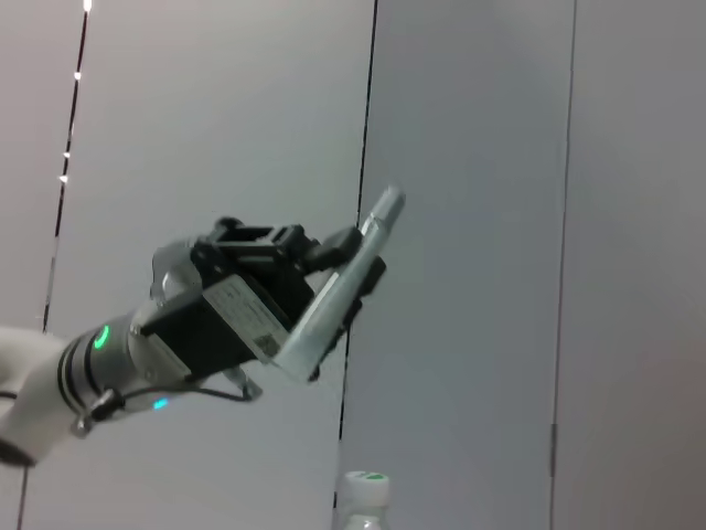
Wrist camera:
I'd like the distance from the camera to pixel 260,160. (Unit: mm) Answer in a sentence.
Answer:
The estimated depth of pixel 260,160 from the camera is 944 mm.
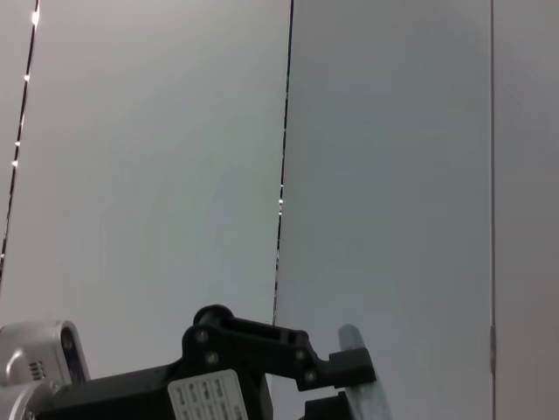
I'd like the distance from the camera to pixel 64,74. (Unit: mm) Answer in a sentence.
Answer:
The estimated depth of pixel 64,74 from the camera is 743 mm.
